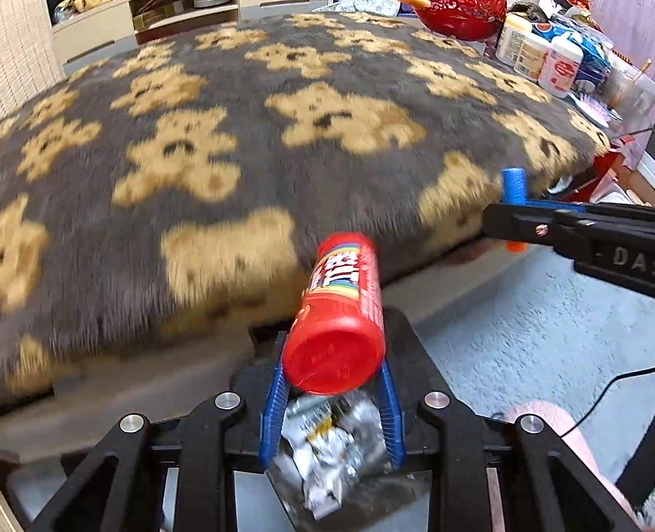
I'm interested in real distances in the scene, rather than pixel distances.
The spot at 122,161 and the spot at 275,279 sit about 16.9 cm from each other.
Of the spot at 430,379 and the spot at 216,522, the one nearer the lens is the spot at 216,522.
distance from the spot at 430,379 to the spot at 288,529 is roughly 48.4 cm
Between the spot at 275,279 and the spot at 122,161, the one more in the foreground is the spot at 275,279.
Relative to the camera, the spot at 476,64 sits at a depth of 38.2 cm.
A straight line from the spot at 474,395 to the spot at 216,522 would be 58.0 cm long.
